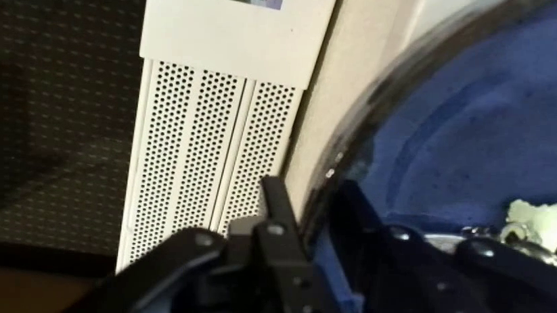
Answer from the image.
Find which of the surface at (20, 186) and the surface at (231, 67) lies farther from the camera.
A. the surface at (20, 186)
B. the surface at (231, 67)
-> A
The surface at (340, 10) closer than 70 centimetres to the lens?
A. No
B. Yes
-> B
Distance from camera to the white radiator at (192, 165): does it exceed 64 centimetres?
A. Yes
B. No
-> B
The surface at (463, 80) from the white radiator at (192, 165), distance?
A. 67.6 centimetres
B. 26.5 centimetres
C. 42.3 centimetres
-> B
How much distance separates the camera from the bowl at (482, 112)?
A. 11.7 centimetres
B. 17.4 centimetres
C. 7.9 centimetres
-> B
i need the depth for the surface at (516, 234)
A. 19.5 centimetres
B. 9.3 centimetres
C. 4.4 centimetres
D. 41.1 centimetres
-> A
